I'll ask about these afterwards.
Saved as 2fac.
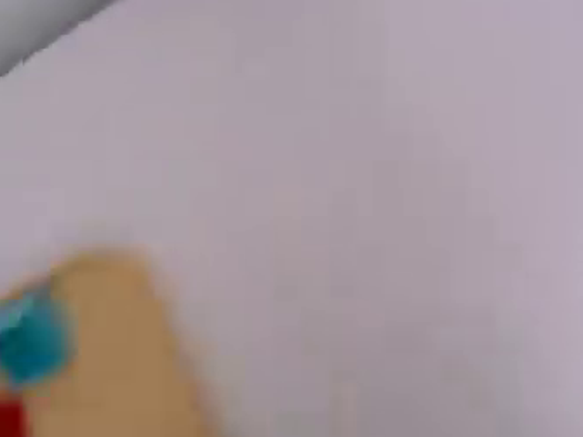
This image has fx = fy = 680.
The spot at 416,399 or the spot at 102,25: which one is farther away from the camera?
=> It would be the spot at 102,25.
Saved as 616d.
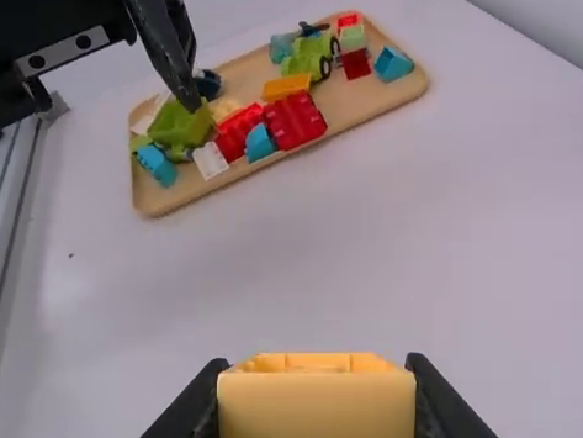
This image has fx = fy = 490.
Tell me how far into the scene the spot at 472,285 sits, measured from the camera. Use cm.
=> About 37.4 cm from the camera.
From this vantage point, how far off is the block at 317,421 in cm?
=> Close to 7.8 cm.
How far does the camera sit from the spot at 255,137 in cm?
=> Approximately 55.0 cm.
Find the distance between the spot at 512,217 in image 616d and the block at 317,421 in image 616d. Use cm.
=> 37.5 cm or so.
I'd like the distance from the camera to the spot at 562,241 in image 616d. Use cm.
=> Approximately 37.2 cm.
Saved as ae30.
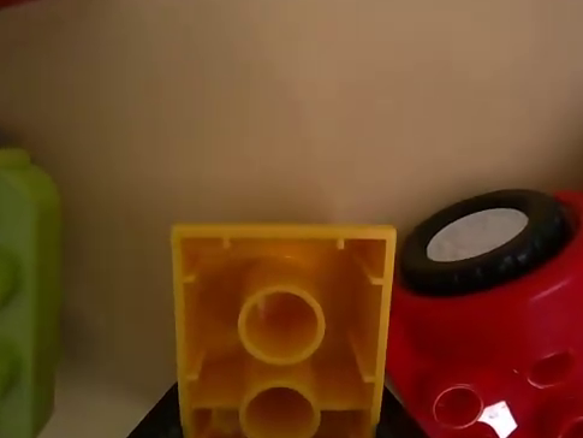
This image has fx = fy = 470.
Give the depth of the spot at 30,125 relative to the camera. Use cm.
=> That's 8.5 cm.
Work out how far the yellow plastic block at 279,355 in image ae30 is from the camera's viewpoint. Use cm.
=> 6.9 cm, roughly.
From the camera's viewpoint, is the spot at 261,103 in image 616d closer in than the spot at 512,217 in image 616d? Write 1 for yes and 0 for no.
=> 0
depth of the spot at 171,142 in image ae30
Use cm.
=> Around 8.7 cm.
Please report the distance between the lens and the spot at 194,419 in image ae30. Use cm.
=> About 7.2 cm.
